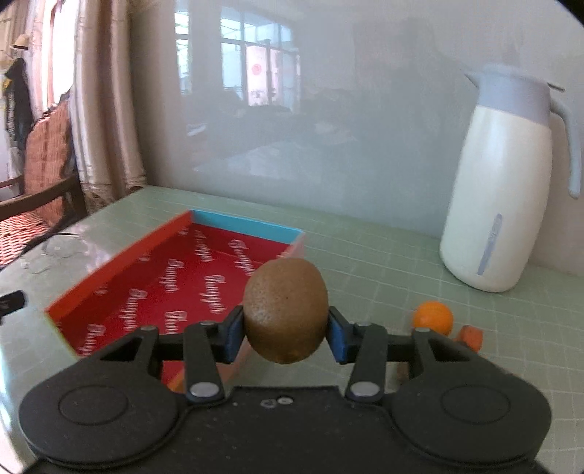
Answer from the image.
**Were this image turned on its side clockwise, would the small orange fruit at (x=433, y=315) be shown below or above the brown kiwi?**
below

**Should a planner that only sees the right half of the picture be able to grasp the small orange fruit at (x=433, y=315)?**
yes

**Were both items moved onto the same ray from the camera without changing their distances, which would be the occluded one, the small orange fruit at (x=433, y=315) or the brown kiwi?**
the small orange fruit

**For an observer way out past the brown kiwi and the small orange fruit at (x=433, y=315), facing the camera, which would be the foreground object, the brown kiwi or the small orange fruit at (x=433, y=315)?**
the small orange fruit

